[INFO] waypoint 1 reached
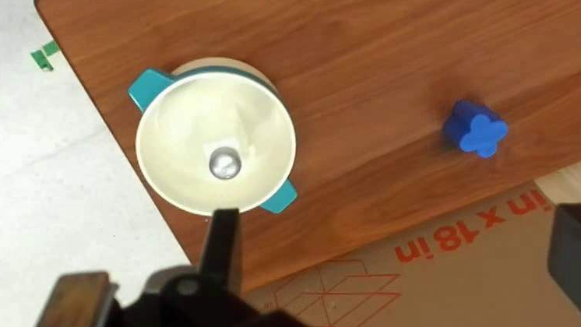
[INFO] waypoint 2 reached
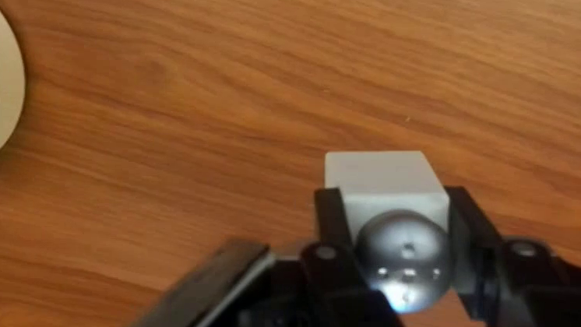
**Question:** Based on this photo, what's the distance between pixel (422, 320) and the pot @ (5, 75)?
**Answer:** 270 mm

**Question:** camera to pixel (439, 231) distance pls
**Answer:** 144 mm

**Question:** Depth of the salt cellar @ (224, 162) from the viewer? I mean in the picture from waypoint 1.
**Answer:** 426 mm

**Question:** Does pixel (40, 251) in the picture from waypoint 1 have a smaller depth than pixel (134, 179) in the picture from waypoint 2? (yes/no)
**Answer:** no

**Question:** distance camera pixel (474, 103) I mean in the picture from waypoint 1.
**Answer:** 499 mm

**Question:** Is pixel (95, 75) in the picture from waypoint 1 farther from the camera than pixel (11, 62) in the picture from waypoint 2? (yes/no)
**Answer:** yes

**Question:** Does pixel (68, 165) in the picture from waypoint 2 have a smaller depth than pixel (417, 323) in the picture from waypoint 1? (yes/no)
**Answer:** yes

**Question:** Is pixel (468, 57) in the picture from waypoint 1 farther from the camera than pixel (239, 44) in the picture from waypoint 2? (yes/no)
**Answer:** yes

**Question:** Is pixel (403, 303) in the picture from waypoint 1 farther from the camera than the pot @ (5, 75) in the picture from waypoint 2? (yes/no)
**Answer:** yes

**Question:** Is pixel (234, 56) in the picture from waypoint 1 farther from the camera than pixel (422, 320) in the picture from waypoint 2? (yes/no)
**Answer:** yes

